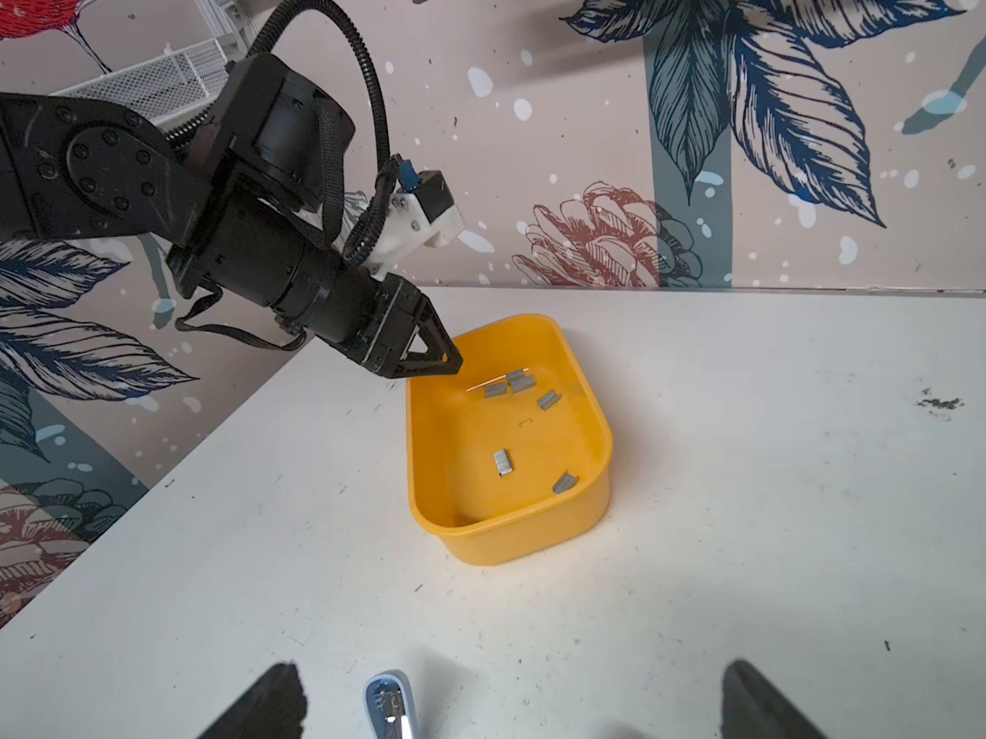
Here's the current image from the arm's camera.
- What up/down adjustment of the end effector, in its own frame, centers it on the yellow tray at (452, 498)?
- 0.184 meters down
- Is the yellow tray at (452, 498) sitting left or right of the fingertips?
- left
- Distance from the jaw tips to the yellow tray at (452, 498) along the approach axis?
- about 0.301 meters
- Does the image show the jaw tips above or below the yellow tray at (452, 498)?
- below
